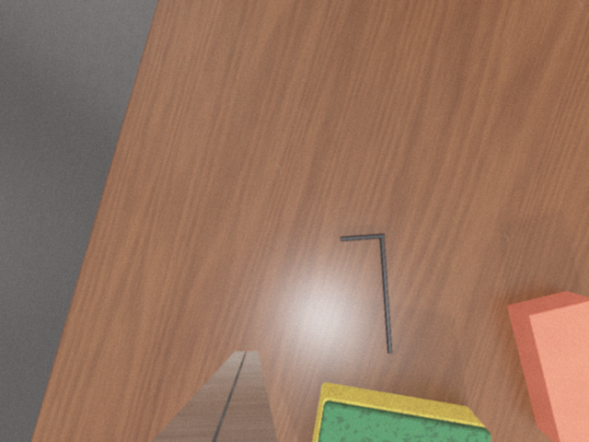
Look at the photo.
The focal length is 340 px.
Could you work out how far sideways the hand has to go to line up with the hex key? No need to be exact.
Right 89 mm

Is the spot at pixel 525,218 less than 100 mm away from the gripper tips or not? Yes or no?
No

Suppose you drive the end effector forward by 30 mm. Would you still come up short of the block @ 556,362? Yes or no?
Yes

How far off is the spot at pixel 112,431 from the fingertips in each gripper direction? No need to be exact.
Left 108 mm, then down 92 mm, then forward 83 mm

